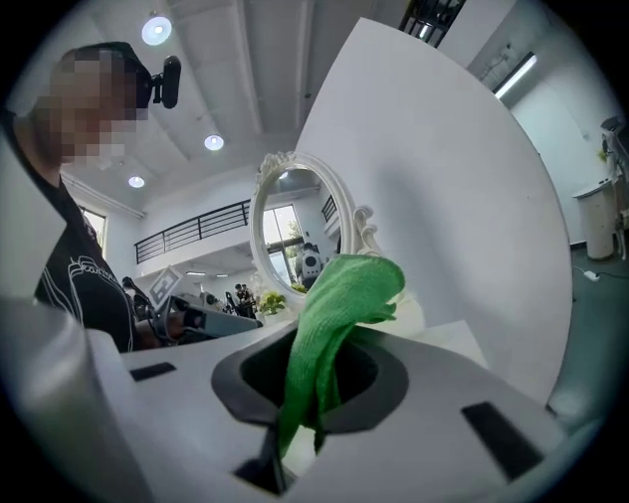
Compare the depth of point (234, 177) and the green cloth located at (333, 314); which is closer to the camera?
green cloth located at (333, 314)

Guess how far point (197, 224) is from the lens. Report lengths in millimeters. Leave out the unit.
3814

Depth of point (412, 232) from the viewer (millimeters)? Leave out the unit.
359

